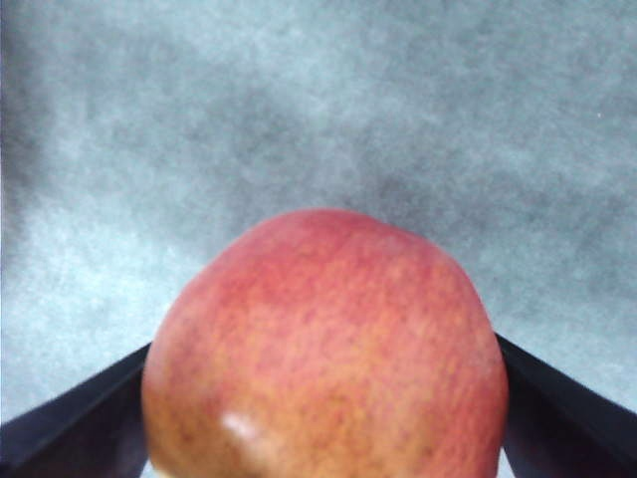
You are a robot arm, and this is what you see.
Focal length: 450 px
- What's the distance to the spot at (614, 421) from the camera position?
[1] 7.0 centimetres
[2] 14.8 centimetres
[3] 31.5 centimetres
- 1
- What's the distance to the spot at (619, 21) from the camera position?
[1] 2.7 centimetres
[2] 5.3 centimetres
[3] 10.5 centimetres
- 3
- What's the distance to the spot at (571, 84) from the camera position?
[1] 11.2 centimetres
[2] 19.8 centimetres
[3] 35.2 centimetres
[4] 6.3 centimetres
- 1
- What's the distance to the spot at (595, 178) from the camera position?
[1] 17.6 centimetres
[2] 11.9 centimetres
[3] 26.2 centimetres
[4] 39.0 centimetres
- 2
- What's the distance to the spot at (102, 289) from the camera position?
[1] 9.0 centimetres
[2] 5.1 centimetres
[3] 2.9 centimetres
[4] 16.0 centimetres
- 4
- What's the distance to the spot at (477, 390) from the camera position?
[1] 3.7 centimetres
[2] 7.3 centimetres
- 2
